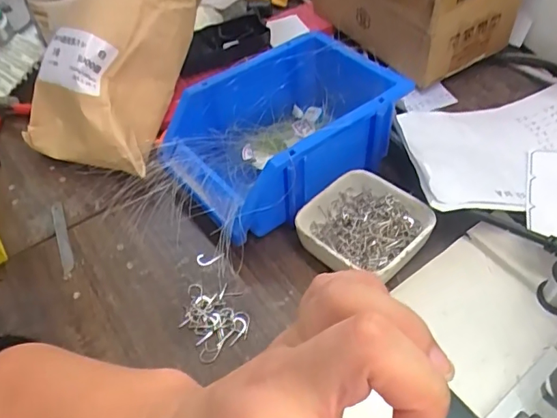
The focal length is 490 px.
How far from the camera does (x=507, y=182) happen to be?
388mm

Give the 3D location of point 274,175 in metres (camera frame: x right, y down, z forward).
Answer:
(-0.003, -0.023, 0.342)

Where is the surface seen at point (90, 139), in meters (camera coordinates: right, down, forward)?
(-0.159, -0.058, 0.416)

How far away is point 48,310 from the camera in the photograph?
364 millimetres

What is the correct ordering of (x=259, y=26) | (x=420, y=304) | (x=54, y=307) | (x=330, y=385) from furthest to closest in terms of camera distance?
(x=259, y=26)
(x=54, y=307)
(x=420, y=304)
(x=330, y=385)

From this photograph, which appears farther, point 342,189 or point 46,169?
point 46,169

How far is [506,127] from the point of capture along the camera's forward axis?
45.6 cm

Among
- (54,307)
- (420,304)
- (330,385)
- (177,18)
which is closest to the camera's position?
(330,385)

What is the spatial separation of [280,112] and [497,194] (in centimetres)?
20.5

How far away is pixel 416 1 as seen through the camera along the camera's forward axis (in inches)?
17.34

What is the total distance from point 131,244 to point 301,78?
0.21 m

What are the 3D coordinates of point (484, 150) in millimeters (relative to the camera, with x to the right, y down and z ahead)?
(179, -51, 428)

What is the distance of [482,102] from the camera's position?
488 millimetres

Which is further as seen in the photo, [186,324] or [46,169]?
[46,169]

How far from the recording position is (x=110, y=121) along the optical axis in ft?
1.33

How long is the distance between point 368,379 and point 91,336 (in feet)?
0.84

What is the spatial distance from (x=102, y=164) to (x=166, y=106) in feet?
0.31

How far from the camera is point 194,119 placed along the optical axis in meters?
0.41

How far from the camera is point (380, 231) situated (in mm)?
358

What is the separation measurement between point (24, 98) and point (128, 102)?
0.520 ft

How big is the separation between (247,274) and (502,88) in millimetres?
326

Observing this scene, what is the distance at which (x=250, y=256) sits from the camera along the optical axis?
1.261 ft

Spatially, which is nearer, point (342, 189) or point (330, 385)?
point (330, 385)
